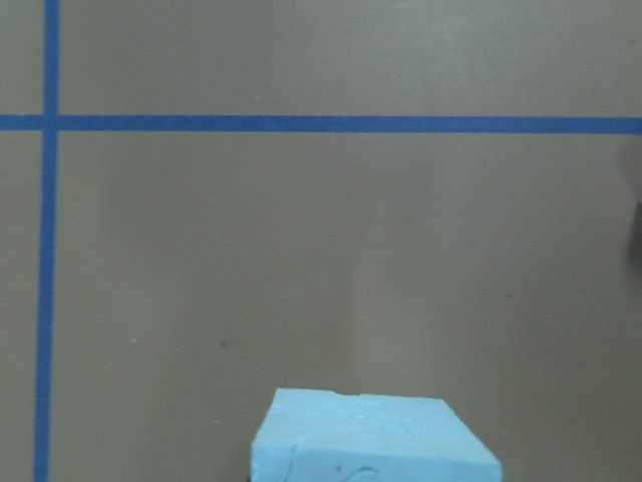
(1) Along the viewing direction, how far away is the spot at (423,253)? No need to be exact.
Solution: Around 28 centimetres.
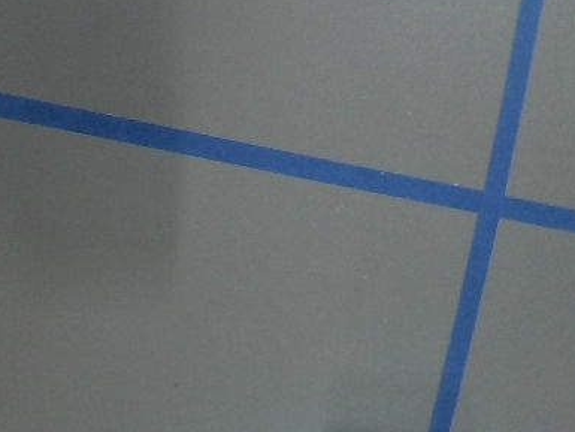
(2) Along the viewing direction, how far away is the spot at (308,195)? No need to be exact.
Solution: Around 29 centimetres.
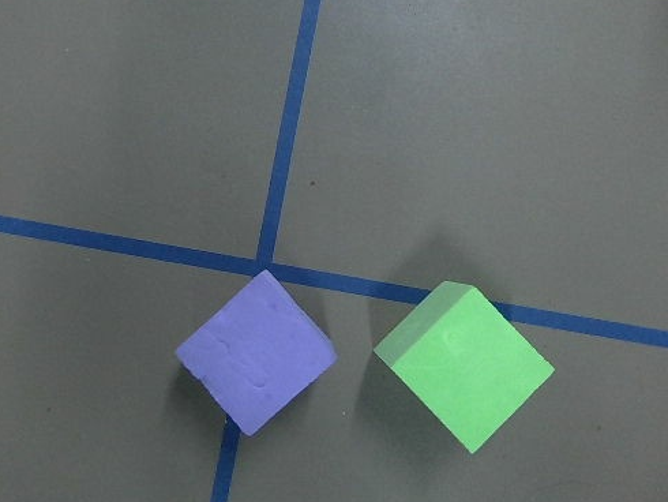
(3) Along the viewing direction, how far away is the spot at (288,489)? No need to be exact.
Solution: Around 38 centimetres.
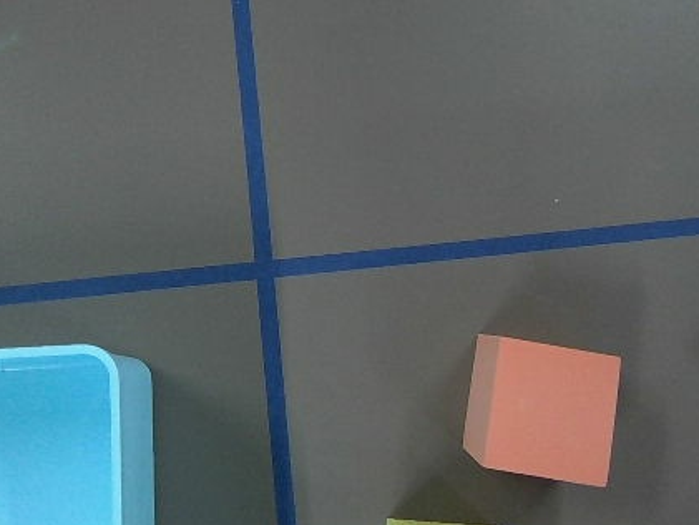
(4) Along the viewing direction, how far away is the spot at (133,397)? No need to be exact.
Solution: Around 37 centimetres.
